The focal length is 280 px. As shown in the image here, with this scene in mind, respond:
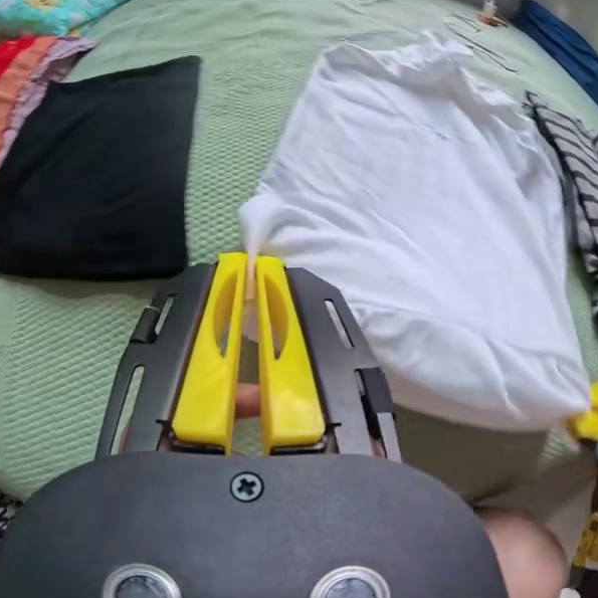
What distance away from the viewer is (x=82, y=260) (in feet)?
0.56

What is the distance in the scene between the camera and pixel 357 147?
0.25 meters

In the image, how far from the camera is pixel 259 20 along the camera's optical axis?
0.34 meters

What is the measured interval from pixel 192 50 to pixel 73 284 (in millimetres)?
379

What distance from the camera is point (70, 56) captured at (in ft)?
0.83

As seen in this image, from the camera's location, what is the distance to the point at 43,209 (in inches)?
6.95

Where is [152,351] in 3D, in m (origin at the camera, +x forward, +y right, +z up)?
(0.075, -0.042, -0.016)

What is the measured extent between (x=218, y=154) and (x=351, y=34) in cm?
36.3

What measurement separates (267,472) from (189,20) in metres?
0.65

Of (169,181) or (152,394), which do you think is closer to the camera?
(152,394)

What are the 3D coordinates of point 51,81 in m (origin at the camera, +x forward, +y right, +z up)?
(0.212, -0.335, 0.301)

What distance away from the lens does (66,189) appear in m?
0.19

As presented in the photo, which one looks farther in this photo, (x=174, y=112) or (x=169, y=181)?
(x=174, y=112)

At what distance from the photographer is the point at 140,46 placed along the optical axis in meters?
0.30

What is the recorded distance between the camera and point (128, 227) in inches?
7.10

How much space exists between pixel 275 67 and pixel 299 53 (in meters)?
0.06

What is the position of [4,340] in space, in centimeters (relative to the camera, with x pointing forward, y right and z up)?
(15.6, -25.1, -4.5)

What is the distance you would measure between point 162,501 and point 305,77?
1.254 feet

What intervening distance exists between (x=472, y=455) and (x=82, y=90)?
585 mm

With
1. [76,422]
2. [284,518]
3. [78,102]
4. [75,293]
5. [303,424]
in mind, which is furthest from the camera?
[78,102]

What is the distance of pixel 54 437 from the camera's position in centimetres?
14.8

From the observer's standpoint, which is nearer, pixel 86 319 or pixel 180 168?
pixel 86 319

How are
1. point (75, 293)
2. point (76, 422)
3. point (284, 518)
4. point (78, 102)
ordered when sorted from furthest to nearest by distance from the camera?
point (78, 102) > point (75, 293) > point (76, 422) > point (284, 518)
